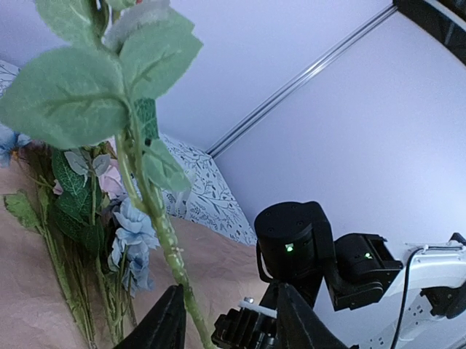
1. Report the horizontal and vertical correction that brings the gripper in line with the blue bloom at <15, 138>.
left by 221 mm and up by 37 mm
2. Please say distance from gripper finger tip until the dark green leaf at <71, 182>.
193 mm
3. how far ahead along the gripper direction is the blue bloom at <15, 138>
120 mm
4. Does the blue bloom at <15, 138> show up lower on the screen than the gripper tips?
no
